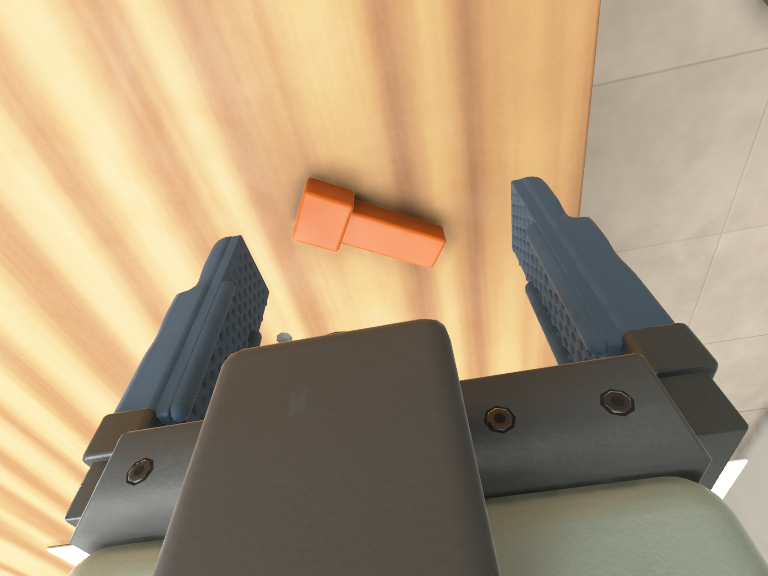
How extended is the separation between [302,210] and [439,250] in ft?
0.21

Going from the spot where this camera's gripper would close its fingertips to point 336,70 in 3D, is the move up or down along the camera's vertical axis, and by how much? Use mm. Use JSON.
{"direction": "up", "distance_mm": 66}

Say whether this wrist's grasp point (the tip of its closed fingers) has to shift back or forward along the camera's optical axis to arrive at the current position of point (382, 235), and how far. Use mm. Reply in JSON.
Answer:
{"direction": "forward", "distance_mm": 37}

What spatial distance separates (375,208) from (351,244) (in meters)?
0.02

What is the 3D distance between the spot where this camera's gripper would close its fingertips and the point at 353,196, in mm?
43

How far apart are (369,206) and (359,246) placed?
0.74 inches

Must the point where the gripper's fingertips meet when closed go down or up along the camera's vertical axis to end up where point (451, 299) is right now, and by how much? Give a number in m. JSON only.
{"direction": "down", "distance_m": 0.024}

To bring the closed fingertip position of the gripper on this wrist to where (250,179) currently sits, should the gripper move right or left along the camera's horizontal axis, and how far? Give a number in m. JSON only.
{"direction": "left", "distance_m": 0.058}

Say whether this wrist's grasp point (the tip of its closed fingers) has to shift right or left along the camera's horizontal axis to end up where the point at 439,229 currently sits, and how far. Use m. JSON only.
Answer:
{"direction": "right", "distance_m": 0.028}

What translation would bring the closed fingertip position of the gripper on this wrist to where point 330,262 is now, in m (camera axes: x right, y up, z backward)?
(-0.026, -0.004, -0.063)

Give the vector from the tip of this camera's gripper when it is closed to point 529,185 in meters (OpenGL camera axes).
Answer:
(0.048, 0.015, 0.020)

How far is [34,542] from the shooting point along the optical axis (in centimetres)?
42.4

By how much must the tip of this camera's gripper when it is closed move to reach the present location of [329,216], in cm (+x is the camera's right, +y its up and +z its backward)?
(-2.2, 1.4, -2.8)

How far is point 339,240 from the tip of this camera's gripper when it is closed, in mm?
41

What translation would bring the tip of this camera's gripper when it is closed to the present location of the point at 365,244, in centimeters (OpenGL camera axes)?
(-0.7, 0.3, -4.0)

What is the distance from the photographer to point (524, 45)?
16.0cm

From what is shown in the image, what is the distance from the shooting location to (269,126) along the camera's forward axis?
17.6 centimetres

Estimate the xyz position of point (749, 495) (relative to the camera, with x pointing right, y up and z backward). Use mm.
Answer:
(1579, -897, -1852)

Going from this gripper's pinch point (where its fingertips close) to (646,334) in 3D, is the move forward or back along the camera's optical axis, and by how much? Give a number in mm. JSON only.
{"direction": "back", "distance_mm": 74}

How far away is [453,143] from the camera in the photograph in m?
0.18
